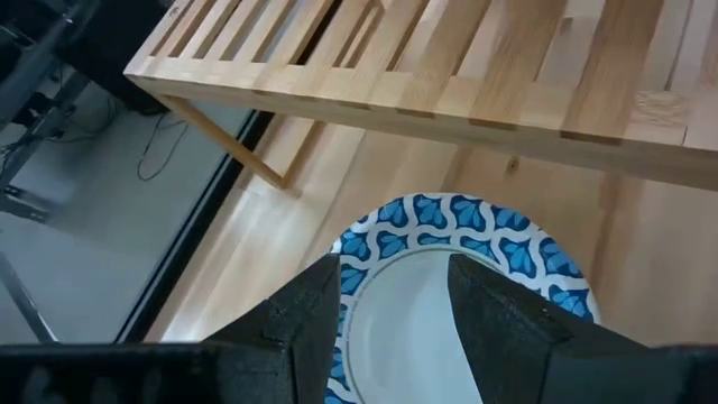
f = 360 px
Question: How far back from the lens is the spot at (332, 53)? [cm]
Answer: It's about 16.0 centimetres away.

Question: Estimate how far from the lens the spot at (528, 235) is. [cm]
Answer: 21.1 centimetres.

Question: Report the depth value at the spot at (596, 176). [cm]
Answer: The camera is 25.2 centimetres from the spot at (596, 176).

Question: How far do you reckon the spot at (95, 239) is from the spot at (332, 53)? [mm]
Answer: Looks like 2367 millimetres.

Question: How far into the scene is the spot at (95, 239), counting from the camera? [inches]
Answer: 78.7 inches.

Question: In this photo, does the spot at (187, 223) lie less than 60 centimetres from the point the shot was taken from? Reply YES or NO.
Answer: YES

